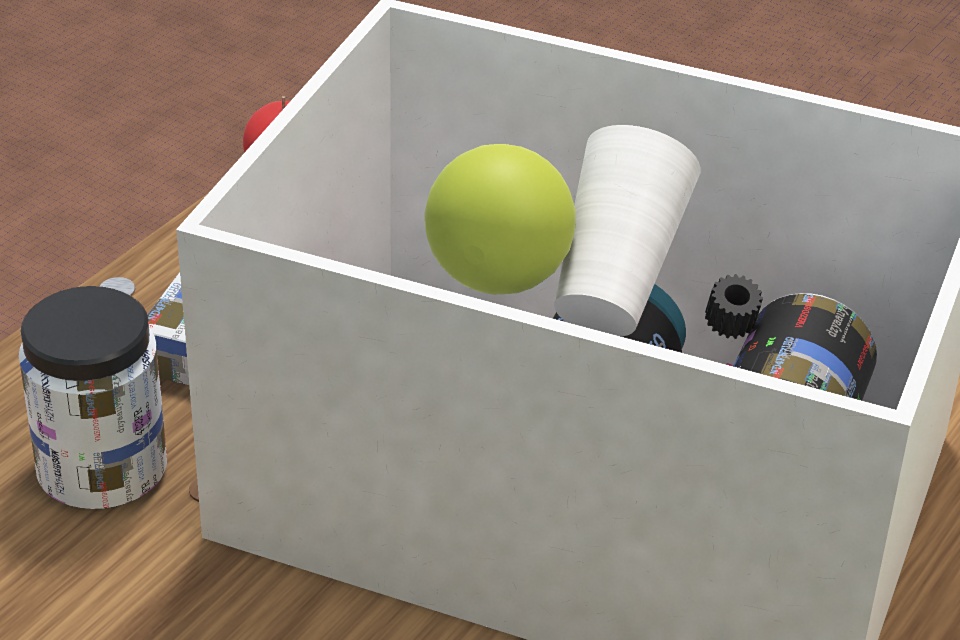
How far from the camera would you say the point at (638,514) is?
(1) 233 millimetres
(2) 1035 millimetres
(3) 110 millimetres
(4) 491 millimetres
(2) 1035 millimetres
More than 470 millimetres between the camera and the gear at (733,306)?
(1) No
(2) Yes
(2) Yes
Checking: how far is the cup at (623,225) from my camera right now?
(1) 769 millimetres
(2) 540 millimetres
(3) 379 millimetres
(4) 1095 millimetres
(4) 1095 millimetres
What distance is there between the cup at (623,225) and the gear at (733,306)?
(1) 175 millimetres
(2) 53 millimetres
(3) 29 millimetres
(4) 97 millimetres
(4) 97 millimetres
need distance the jar at (93,397) to the point at (235,177)
(1) 158 millimetres
(2) 79 millimetres
(1) 158 millimetres
Let me know how far beyond the jar at (93,397) the point at (518,295) sits along the viewing direction.
(1) 181 millimetres
(2) 87 millimetres
(3) 125 millimetres
(1) 181 millimetres
What's the distance between the point at (638,514) and the point at (607,514)?
17 millimetres.
